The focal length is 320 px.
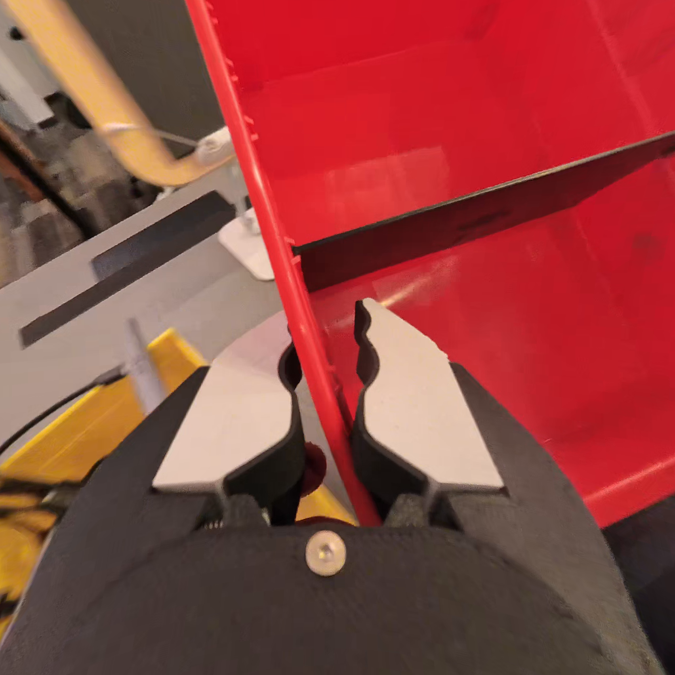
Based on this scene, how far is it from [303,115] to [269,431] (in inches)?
7.82

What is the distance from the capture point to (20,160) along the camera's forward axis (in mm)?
1396

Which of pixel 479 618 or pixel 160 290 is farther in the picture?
pixel 160 290

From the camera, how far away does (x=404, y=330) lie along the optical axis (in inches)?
4.23

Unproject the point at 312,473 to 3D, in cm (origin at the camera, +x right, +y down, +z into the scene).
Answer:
(-1.0, 5.2, 12.2)

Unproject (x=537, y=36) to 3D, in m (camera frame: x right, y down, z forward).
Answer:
(0.119, -0.180, 0.192)

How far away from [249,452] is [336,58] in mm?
234

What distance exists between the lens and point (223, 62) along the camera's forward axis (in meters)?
0.092

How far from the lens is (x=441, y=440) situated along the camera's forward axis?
0.072 meters

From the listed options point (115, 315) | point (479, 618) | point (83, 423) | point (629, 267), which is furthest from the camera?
point (115, 315)

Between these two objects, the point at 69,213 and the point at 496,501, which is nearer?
the point at 496,501

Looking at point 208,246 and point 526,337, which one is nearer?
point 526,337

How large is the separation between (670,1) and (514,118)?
72 millimetres

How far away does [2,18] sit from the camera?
253.7cm

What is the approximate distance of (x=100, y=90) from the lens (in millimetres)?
291

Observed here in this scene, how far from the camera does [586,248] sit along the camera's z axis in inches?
8.05

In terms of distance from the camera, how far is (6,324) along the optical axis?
0.486m

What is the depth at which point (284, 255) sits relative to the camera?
0.090 metres

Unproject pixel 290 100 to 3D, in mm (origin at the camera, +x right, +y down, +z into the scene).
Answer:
(-29, -146, 193)

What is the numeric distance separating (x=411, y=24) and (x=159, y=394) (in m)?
0.309

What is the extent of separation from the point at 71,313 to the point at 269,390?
1.833ft

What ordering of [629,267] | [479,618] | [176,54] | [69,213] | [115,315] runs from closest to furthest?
[479,618]
[629,267]
[176,54]
[115,315]
[69,213]

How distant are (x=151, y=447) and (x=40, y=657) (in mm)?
33
